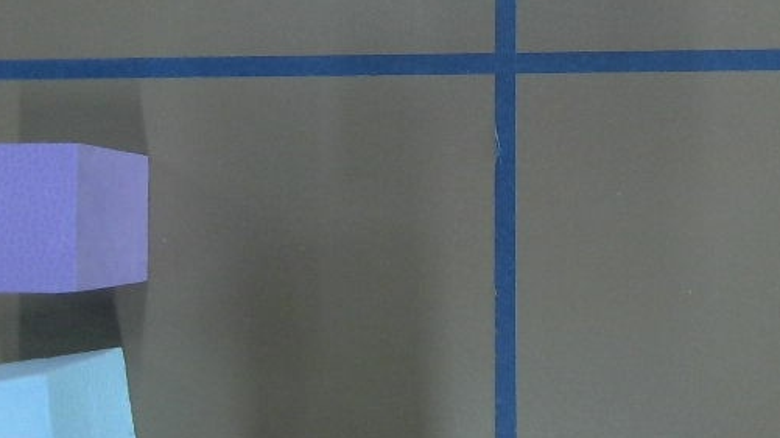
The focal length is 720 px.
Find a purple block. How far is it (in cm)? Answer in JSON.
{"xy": [50, 217], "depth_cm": 29.2}
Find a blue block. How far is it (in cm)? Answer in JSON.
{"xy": [42, 437], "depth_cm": 28.6}
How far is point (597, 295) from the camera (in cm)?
33.9
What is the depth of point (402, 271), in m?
0.344
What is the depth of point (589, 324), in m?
0.338
